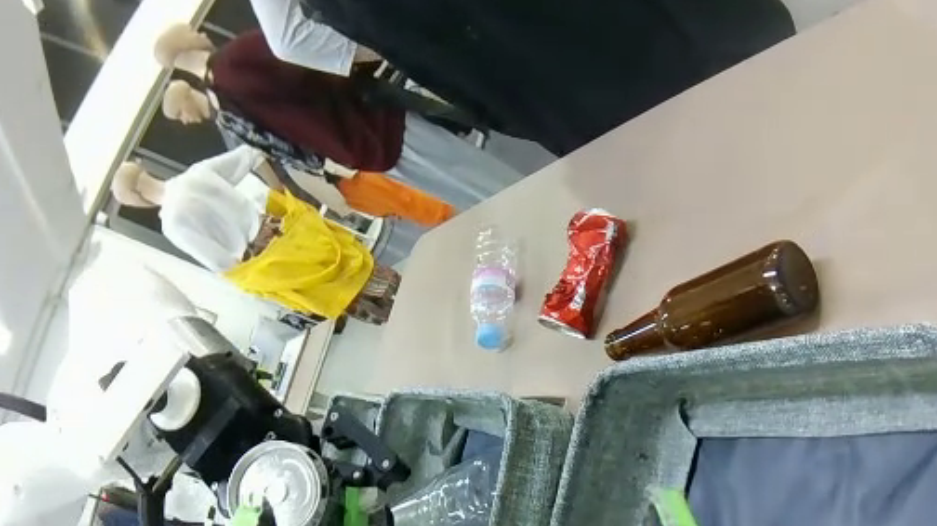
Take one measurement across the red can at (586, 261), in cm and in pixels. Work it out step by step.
Real span ≈ 12.6 cm
Edge pixels: (563, 330), (604, 211)
Span in pixels = √((604 − 563)² + (330 − 211)²) = 126 px
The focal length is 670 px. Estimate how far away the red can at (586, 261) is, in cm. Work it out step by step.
Distance from the camera = focal length × real span ÷ span in pixels = 670 × 12.6 ÷ 126 = 67.0 cm
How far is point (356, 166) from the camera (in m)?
2.282
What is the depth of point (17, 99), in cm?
302.4
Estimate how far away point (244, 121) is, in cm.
220.1
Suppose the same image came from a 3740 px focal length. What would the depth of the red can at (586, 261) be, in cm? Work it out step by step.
Distance from the camera = focal length × real span ÷ span in pixels = 3740 × 12.6 ÷ 126 = 374.0 cm
